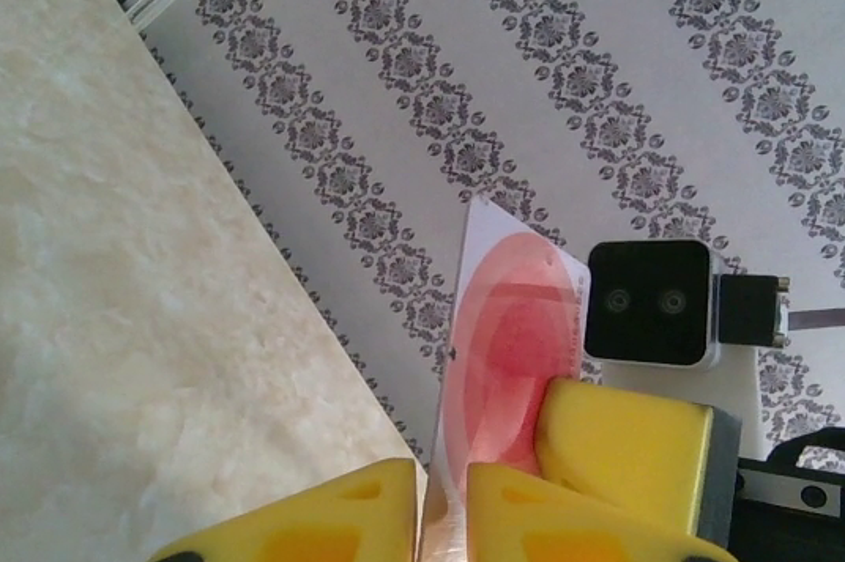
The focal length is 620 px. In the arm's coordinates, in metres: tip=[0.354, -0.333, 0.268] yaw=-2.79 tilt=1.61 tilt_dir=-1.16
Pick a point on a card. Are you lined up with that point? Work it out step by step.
Card: at (509, 340)
Going straight down, the gripper lands: below the picture
Gap right in the picture ≈ -0.005 m
Gap up in the picture ≈ 0.021 m
Picture right, in the arm's axes = (cos(yaw), sin(yaw)) = (cos(-2.79), sin(-2.79)) = (-0.939, -0.344)
Picture up, in the arm's axes = (-sin(yaw), cos(yaw)) = (0.344, -0.939)
Move = gap right * picture right + gap up * picture up = -0.005 * (-0.939, -0.344) + 0.021 * (0.344, -0.939) = (0.012, -0.018) m
Target = tip + move = (0.354, -0.333) + (0.012, -0.018) = (0.366, -0.351) m
Distance to move = sqrt(0.012^2 + (-0.018)^2) = 0.022 m
Lined up (within 0.02 m)? 0.022 >= 0.02, so no
